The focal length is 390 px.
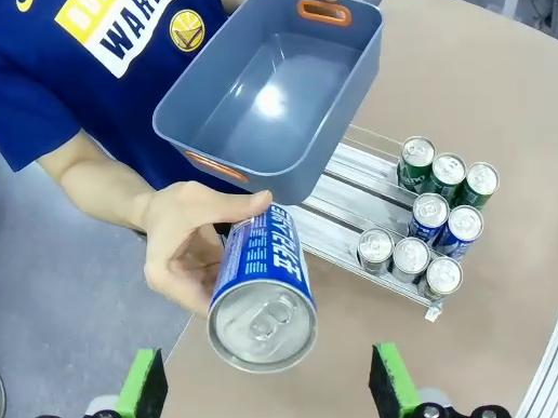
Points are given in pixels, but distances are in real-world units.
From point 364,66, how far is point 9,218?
2404 mm

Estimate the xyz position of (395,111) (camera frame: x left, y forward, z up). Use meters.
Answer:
(-0.232, 0.742, 0.196)

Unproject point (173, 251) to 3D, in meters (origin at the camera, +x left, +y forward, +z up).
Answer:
(0.075, 0.268, -0.029)

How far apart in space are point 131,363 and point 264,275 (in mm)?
1655

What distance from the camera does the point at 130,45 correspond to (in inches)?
18.43

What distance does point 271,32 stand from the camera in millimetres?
547

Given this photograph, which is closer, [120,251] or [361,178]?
[361,178]

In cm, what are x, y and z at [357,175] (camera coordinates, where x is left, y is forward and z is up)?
(-14.4, 70.9, 6.2)

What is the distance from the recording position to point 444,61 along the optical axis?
2.493 ft

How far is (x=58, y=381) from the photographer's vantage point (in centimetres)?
157.9

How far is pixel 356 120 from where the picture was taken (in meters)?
0.753

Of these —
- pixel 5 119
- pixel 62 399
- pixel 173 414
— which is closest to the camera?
pixel 5 119

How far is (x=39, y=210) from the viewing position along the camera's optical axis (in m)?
1.993

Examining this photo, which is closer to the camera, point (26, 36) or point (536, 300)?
point (26, 36)

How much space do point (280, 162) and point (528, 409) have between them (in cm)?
69.1

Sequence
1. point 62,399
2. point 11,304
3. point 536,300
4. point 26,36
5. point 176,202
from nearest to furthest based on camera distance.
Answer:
point 176,202
point 26,36
point 536,300
point 62,399
point 11,304

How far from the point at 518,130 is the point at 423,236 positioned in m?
0.353

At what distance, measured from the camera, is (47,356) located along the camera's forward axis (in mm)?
1640

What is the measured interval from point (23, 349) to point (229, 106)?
1.957 meters

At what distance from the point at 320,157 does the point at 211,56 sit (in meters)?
0.201

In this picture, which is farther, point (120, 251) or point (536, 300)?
point (120, 251)

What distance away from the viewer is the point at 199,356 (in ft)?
2.160

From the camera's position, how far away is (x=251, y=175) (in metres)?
0.393
